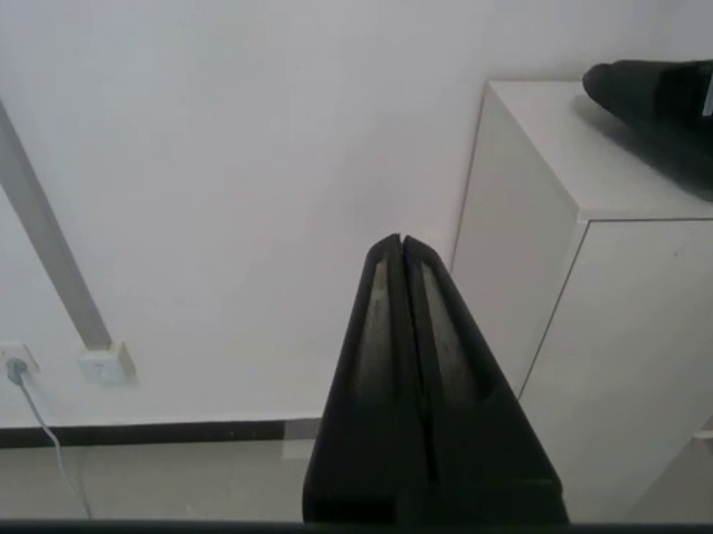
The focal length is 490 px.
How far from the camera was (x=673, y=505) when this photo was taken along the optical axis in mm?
909

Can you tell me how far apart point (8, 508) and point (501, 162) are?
1138mm

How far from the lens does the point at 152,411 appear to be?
1.04m

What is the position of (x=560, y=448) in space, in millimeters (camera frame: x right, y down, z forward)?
(267, 238, 631)

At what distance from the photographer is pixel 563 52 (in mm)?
611

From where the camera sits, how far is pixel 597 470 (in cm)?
69.9

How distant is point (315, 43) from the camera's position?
0.59 m

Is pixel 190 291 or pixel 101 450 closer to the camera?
pixel 190 291

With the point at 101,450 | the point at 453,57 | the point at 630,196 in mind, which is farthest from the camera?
the point at 101,450

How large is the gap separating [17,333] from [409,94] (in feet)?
2.59

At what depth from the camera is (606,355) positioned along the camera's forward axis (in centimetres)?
49.8

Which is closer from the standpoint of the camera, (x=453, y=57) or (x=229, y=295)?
(x=453, y=57)

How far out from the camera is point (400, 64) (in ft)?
2.00

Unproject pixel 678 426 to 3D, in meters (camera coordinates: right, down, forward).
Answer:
(0.421, 0.209, 0.630)

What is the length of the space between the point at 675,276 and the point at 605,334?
83mm

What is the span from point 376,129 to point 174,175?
28.8cm

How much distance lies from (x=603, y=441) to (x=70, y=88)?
2.656 ft

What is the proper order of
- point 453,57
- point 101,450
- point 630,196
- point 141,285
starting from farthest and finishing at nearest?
point 101,450
point 141,285
point 453,57
point 630,196

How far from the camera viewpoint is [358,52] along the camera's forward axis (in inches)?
23.53

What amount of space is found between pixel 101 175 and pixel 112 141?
0.06 meters

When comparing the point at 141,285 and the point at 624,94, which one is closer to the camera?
the point at 624,94

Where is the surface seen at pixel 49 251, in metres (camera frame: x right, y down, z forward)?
(-0.458, -0.023, 0.735)

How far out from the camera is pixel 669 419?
0.61 metres
